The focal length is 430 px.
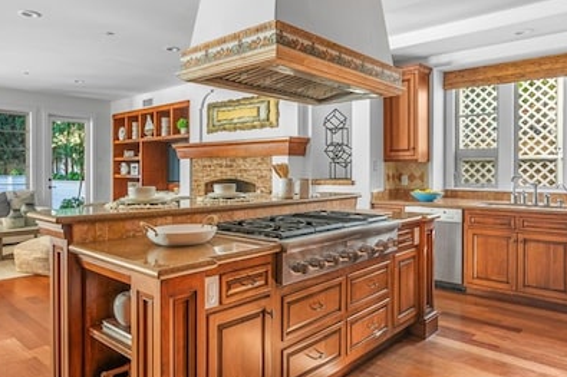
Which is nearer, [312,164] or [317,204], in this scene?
[317,204]

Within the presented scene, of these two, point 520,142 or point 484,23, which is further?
point 520,142

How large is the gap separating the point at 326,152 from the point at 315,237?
346cm

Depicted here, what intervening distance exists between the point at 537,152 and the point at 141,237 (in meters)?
4.23

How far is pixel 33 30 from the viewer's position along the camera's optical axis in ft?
13.6

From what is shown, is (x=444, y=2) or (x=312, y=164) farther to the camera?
(x=312, y=164)

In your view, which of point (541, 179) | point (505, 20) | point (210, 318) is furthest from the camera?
point (541, 179)

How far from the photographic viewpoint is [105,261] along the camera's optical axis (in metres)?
1.64

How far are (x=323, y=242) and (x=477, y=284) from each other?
2747mm

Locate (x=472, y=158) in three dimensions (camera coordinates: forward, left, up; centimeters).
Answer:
(507, -207, 34)

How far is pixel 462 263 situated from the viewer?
441 cm

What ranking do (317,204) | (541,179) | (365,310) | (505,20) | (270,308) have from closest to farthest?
(270,308)
(365,310)
(317,204)
(505,20)
(541,179)

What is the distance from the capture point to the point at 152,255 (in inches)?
63.9

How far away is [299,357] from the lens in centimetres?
213

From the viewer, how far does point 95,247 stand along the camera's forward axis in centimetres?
177

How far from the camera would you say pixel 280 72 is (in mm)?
2305

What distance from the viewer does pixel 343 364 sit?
2456 millimetres

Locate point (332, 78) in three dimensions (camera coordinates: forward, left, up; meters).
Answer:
(2.36, -0.25, 0.60)

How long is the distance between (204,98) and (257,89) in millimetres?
3900

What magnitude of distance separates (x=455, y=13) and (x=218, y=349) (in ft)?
11.7

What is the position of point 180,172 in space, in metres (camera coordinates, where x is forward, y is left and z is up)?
(7.18, 1.76, 0.27)

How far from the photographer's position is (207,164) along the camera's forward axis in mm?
6256

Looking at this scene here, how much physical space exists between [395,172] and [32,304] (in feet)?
13.1
